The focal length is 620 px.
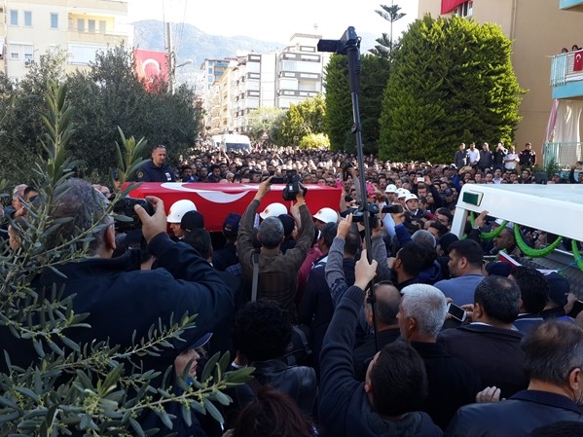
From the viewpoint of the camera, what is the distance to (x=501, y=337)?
312cm

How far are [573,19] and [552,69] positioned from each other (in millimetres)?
5977

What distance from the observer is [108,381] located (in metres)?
1.05

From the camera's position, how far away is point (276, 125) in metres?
72.9

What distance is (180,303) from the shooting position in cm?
201

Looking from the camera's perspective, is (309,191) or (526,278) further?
(309,191)

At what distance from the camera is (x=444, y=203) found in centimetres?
1104

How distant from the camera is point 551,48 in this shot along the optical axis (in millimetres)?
27679

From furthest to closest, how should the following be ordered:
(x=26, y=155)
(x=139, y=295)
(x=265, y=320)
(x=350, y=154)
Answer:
(x=350, y=154) → (x=26, y=155) → (x=265, y=320) → (x=139, y=295)

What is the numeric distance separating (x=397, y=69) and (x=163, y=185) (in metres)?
22.5

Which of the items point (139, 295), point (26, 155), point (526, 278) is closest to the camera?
point (139, 295)

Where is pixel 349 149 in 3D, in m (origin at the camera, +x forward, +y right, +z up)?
(35.15, 3.30, 3.90)

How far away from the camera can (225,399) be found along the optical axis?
1.17 meters

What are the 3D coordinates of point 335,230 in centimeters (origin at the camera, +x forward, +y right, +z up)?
(516, 36, -10)

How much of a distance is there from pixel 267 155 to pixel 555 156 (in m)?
12.9

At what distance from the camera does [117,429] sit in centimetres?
115

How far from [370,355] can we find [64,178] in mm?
2451

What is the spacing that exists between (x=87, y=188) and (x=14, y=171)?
9.15m

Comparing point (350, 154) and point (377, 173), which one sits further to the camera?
point (350, 154)

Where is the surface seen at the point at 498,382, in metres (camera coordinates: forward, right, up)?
(2.96, 0.99, -0.79)

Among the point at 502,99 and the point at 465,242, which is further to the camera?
the point at 502,99

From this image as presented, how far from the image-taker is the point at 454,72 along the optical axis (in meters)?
26.6

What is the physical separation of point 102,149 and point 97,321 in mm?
10827
